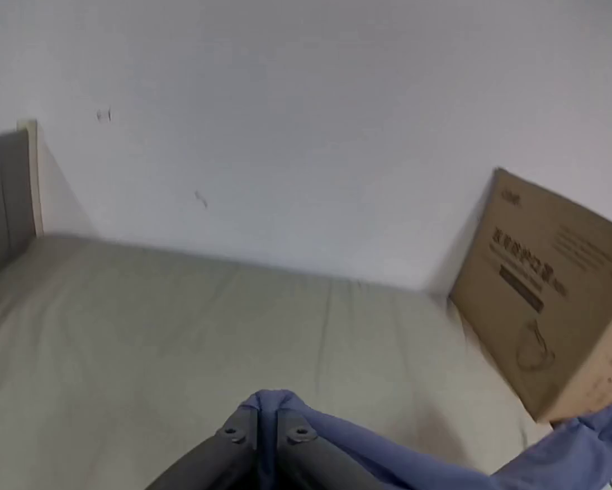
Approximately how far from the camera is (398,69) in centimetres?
81.9

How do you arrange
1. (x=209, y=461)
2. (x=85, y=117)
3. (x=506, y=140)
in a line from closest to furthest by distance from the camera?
(x=209, y=461) < (x=85, y=117) < (x=506, y=140)

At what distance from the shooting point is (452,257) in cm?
110.4

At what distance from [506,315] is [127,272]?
3.545 ft

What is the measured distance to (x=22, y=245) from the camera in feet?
2.484

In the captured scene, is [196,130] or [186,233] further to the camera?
[186,233]

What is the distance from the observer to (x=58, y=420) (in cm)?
34.0

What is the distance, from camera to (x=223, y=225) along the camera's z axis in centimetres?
94.6

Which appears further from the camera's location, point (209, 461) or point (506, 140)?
point (506, 140)

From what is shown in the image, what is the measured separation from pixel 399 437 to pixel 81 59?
1238 millimetres

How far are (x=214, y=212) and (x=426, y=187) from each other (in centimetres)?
67.3

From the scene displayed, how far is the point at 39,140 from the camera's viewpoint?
0.732m

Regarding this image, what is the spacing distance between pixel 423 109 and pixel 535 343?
72.2 cm

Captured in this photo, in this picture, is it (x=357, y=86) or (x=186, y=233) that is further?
(x=186, y=233)

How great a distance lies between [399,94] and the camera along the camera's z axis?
852mm

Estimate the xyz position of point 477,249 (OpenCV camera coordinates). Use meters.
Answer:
(0.579, 0.005, 0.977)

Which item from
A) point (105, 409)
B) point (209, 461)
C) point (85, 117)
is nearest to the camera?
point (209, 461)

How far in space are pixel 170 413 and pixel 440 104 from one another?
3.445 feet

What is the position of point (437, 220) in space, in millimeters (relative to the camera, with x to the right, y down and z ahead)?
(453, -91, 1035)

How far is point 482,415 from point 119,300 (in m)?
0.898

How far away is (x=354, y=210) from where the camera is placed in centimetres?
98.3

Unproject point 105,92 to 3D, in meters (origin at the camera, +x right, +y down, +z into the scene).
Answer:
(-0.557, -0.459, 0.728)

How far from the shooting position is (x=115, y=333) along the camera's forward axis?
0.559 m
